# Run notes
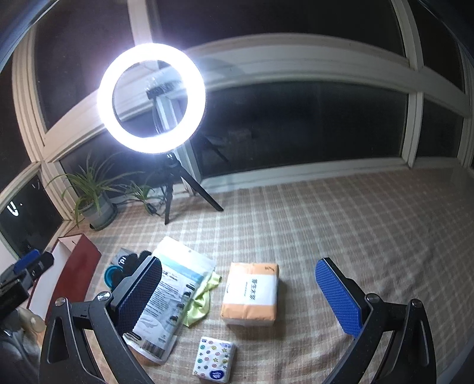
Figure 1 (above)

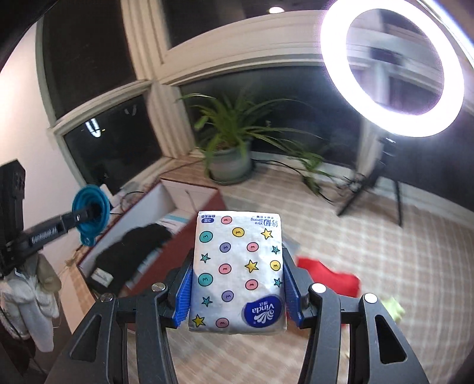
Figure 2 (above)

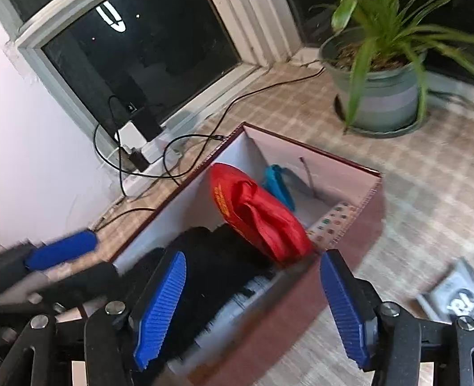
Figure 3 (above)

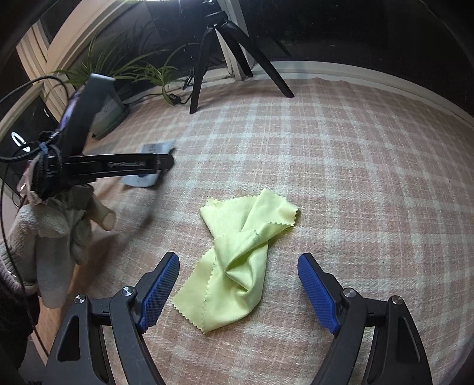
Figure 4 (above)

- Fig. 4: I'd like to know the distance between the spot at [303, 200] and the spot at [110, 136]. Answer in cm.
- roughly 47.9 cm
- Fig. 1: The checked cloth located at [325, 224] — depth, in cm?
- roughly 39.9 cm
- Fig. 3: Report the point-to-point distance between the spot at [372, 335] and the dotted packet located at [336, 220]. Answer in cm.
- roughly 20.8 cm
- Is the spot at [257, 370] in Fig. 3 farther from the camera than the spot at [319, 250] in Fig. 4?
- yes
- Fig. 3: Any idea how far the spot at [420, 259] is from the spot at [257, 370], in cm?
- roughly 19.9 cm
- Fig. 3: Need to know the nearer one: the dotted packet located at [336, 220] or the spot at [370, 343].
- the spot at [370, 343]
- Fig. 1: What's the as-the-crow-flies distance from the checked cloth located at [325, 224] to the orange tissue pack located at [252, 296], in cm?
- roughly 25.3 cm
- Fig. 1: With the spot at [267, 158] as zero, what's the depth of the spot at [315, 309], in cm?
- roughly -32.8 cm
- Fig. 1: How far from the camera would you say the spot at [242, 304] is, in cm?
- roughly 25.1 cm
